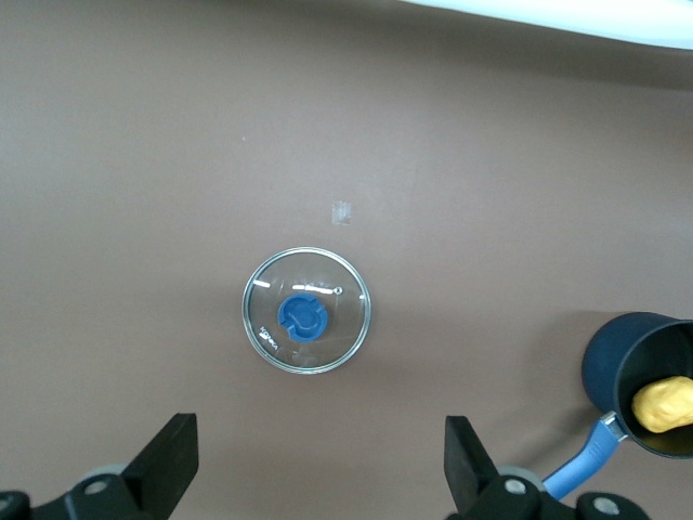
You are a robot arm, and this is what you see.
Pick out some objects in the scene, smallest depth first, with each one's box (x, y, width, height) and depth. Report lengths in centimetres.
1. glass pot lid: [243, 247, 128, 127], 52.0 cm
2. yellow potato: [632, 376, 61, 57], 52.5 cm

